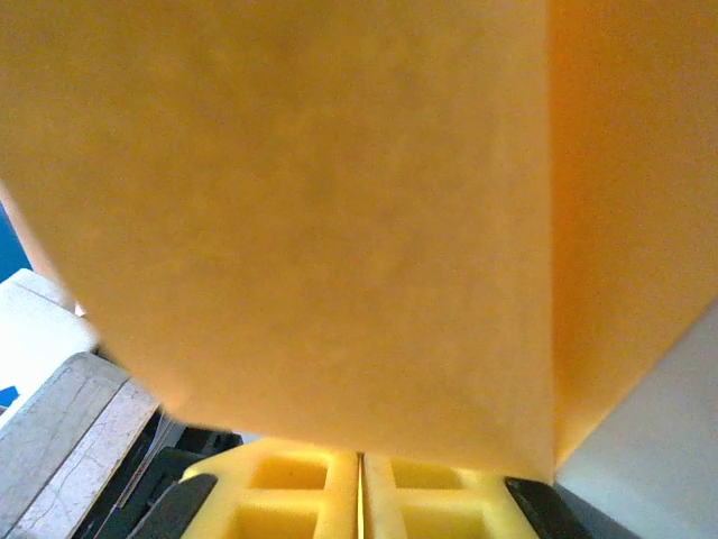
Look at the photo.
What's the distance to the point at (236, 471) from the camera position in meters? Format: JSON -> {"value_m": 0.065}
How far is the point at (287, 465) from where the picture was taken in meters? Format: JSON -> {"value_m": 0.072}
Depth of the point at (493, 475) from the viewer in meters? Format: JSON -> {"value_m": 0.064}
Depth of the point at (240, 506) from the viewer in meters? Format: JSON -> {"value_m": 0.058}
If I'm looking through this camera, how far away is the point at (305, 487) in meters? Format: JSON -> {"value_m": 0.071}
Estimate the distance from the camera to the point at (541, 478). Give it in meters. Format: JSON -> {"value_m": 0.062}
